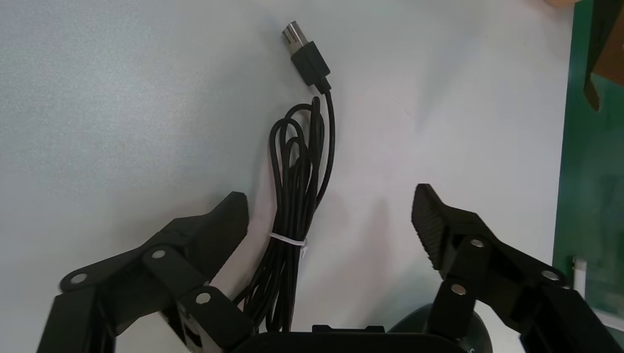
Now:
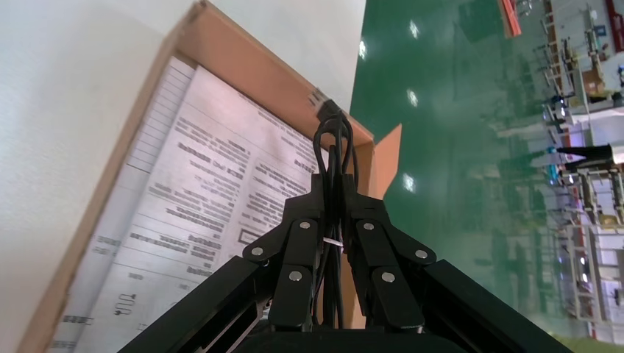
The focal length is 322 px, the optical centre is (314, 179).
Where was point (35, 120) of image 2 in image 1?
out of view
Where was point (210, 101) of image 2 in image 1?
out of view
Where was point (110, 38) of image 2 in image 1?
out of view
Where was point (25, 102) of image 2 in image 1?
out of view
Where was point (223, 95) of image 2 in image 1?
out of view
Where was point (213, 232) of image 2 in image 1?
out of view
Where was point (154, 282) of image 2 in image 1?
out of view
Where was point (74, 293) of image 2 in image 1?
out of view
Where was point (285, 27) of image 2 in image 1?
out of view
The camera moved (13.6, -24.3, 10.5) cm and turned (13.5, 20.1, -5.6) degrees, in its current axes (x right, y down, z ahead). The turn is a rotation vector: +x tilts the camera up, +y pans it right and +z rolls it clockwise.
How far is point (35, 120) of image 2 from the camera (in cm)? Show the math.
In image 1: out of view, so can't triangulate
Depth: about 15.7 cm
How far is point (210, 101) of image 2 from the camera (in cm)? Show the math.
In image 1: out of view, so can't triangulate
Depth: about 21.3 cm
